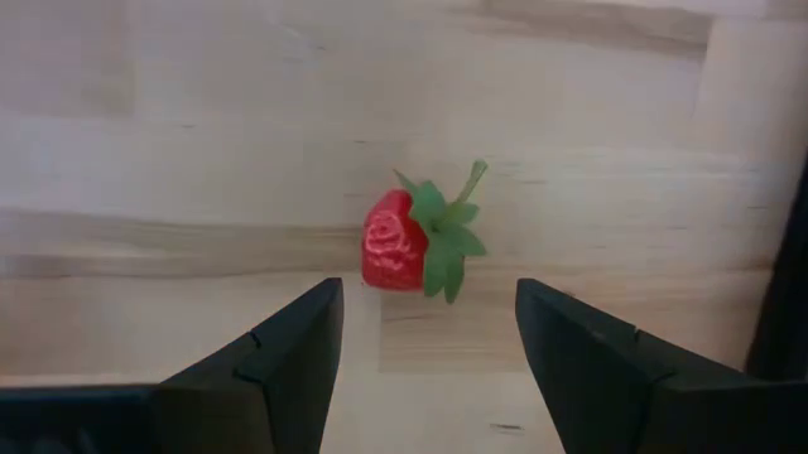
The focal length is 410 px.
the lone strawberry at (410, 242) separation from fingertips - 3 cm.
